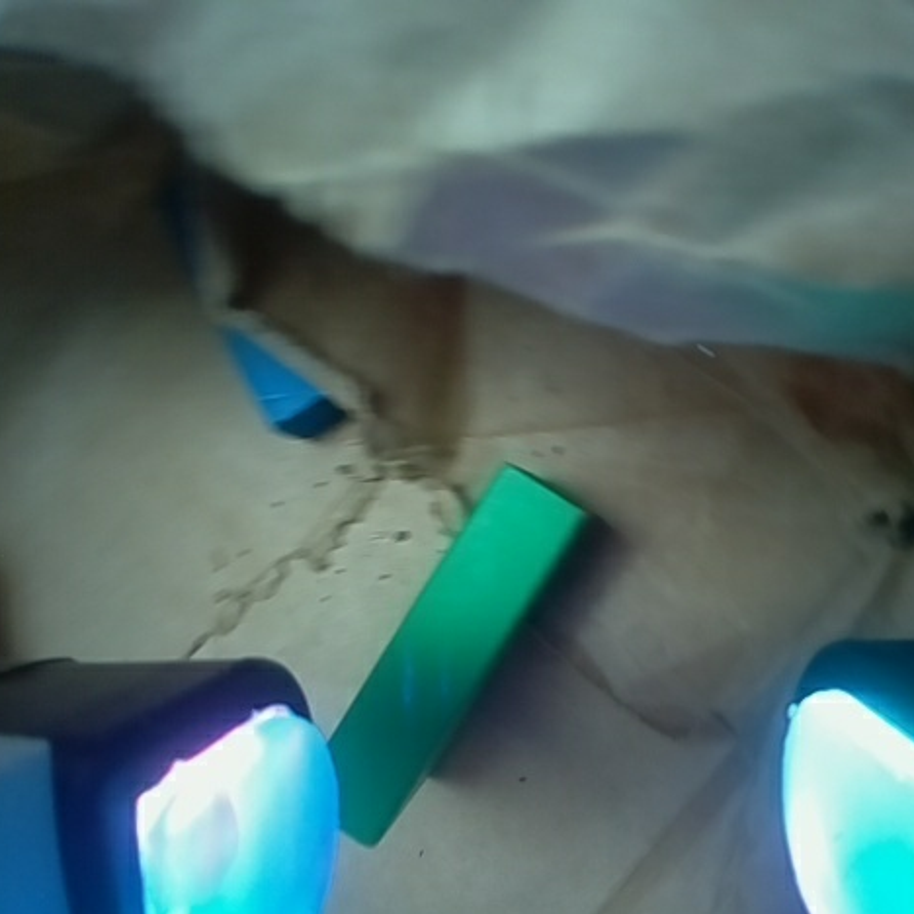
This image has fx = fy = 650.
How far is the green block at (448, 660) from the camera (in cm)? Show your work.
True span ~ 1.5 cm
Endpoints: (398, 629), (482, 682)
Apparent span = sqrt((482 - 398)**2 + (682 - 629)**2) = 99 px
Distance = focal length * true span / apparent span = 650 * 1.5 / 99 = 9.8 cm
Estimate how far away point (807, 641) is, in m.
0.115
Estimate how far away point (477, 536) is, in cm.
9.7
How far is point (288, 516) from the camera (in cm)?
13.3
